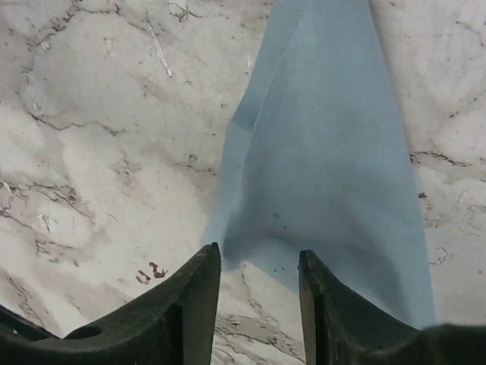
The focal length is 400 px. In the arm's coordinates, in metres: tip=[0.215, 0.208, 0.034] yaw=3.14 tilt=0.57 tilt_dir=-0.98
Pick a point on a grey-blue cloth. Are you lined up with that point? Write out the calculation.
Grey-blue cloth: pixel (317, 177)
Going straight down, the gripper lands at: (276, 234)
Offset right in the image ≈ 0.017 m
Offset up in the image ≈ 0.027 m
Image right, in the arm's axes = (cos(yaw), sin(yaw)) = (cos(3.14), sin(3.14)) = (-1.000, 0.002)
Image up, in the arm's axes = (-sin(yaw), cos(yaw)) = (-0.002, -1.000)
Move = offset right · image right + offset up · image up = 0.017 · (-1.000, 0.002) + 0.027 · (-0.002, -1.000) = (-0.017, -0.027) m
Target = tip + move = (0.215, 0.208) + (-0.017, -0.027) = (0.198, 0.181) m
Length of the move = √((-0.017)² + (-0.027)²) = 0.032 m
Lined up (within 0.02 m)? 0.032 ≥ 0.02, so no
